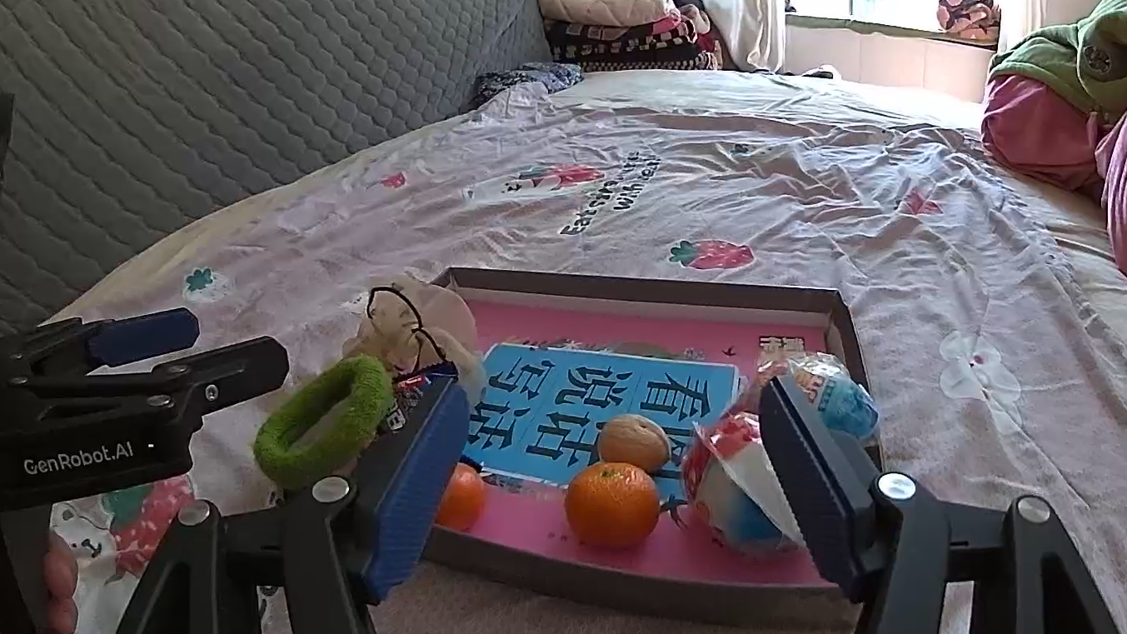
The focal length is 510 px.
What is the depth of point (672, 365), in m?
0.317
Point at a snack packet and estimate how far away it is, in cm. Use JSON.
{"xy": [738, 488], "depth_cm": 17.3}
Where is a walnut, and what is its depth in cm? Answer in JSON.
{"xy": [632, 442], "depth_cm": 22.2}
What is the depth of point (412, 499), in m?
0.078
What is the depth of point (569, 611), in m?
0.168
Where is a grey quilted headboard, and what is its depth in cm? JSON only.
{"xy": [206, 43], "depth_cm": 58.2}
